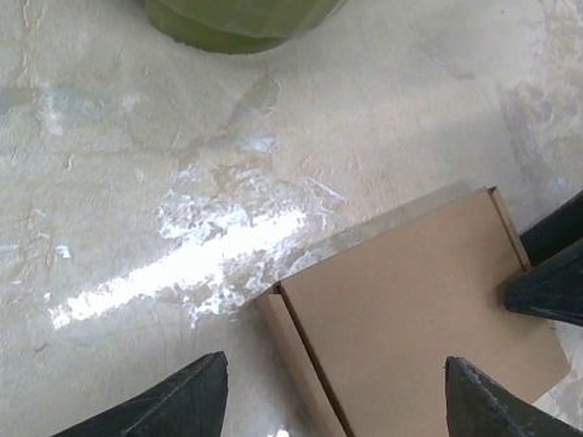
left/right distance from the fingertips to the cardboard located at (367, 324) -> 0.4 inches to the right.
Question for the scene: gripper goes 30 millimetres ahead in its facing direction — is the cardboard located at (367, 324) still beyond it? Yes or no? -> Yes.
